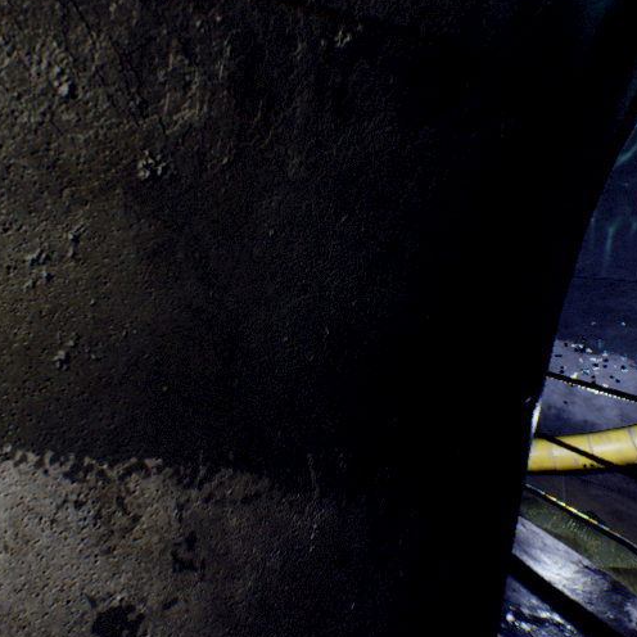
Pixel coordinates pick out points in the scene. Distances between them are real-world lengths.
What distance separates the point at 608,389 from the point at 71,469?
335 centimetres

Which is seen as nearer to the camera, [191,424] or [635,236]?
[191,424]

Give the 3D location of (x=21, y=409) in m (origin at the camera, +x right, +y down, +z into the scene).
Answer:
(-0.58, 0.17, 0.81)

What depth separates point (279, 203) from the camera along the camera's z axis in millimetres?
792

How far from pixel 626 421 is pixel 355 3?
658cm

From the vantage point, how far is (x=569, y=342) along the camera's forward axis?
5982 mm

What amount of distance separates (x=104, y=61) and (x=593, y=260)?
6.46m

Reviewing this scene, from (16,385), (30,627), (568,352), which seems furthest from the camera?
(568,352)

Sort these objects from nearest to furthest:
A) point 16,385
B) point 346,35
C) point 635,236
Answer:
point 346,35 < point 16,385 < point 635,236

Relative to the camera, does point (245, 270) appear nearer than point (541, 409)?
Yes

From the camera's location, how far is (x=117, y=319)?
0.79 meters

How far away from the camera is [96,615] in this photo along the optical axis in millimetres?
889

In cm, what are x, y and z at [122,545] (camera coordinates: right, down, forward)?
(-40, 46, 87)

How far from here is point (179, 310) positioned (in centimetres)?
80

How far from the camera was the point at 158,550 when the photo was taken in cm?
88

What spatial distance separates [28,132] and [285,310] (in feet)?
1.85

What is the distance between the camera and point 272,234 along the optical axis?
80cm

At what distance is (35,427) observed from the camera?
82 cm

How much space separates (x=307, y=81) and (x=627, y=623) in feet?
11.0

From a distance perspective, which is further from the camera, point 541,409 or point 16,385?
point 541,409

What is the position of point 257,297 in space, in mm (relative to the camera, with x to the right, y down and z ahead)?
(-125, -46, 828)

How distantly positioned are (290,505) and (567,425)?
6.37 m

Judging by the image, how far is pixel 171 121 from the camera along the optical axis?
0.72 m
